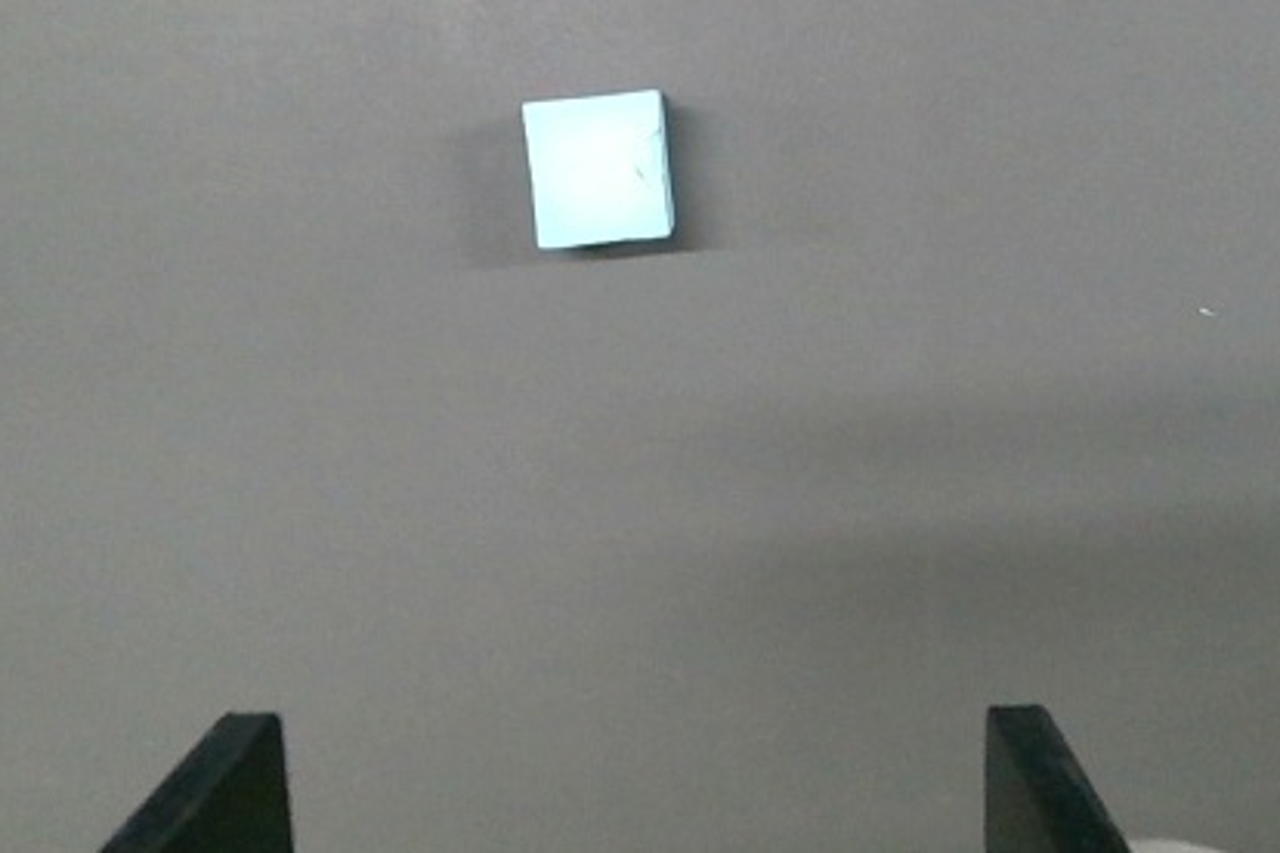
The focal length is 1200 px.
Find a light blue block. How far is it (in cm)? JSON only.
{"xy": [601, 183], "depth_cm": 51.1}
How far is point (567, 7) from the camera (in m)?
0.553
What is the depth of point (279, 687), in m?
0.606
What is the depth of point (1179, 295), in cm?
57.7
